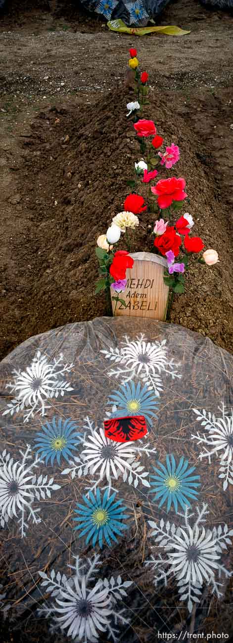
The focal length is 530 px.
the wooden grave marker @ (144, 288) how wide
Answer in cm.
Answer:
~19 centimetres
What's the depth to the wooden grave marker @ (144, 288), in cm?
Answer:
~173 centimetres
